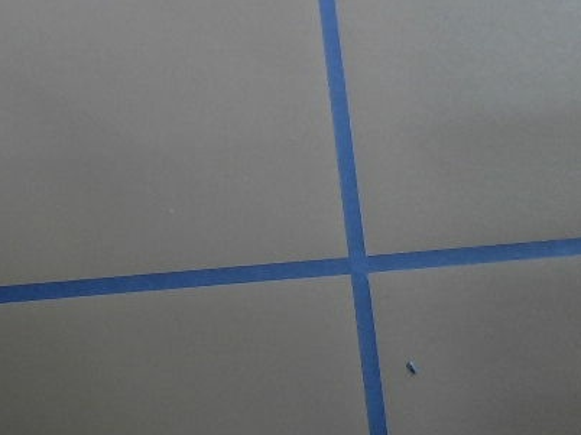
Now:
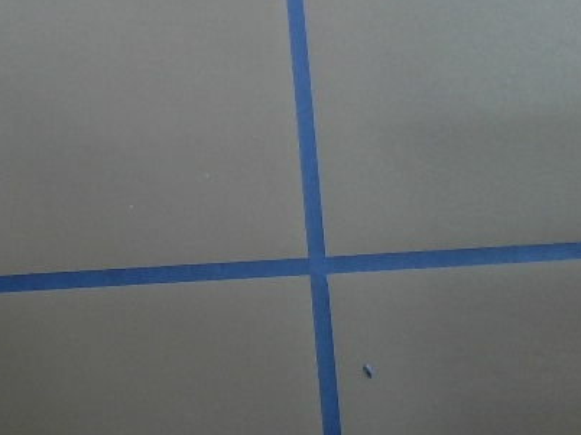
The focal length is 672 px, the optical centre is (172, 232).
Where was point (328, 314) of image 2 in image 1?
[370, 312]
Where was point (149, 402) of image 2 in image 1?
[196, 403]
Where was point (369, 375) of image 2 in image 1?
[413, 372]
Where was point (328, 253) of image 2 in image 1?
[368, 252]
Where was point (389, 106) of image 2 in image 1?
[423, 106]
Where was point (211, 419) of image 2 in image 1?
[258, 419]
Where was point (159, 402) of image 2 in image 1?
[206, 403]
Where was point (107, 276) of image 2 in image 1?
[150, 280]
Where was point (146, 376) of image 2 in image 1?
[192, 377]
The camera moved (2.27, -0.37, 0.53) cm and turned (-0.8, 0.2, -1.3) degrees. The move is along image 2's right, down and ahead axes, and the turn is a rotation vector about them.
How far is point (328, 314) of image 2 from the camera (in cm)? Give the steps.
Match in image 1: (370, 312)
Lens distortion: small
With the camera's turn undone = (370, 312) rotated by (0.8, -0.2, 1.3) degrees = (365, 307)
Parallax in x = 365 − 328 = 37 px
Pixels from centre = 365 − 172 = 193 px
Depth = (focal length × move right − pixels from centre × move ahead) / parallax = (672 × 2.27 − 193 × 0.53) / 37 = (1525.44 − 102.29) / 37 = 1423.15 / 37 = 38.5 cm
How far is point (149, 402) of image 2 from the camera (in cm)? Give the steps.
Match in image 1: (196, 403)
Lens distortion: small
With the camera's turn undone = (196, 403) rotated by (0.8, -0.2, 1.3) degrees = (190, 393)
Parallax in x = 190 − 149 = 41 px
Pixels from centre = 190 − 172 = 18 px
Depth = (focal length × move right − pixels from centre × move ahead) / parallax = (672 × 2.27 − 18 × 0.53) / 41 = (1525.44 − 9.54) / 41 = 1515.9 / 41 = 37.0 cm
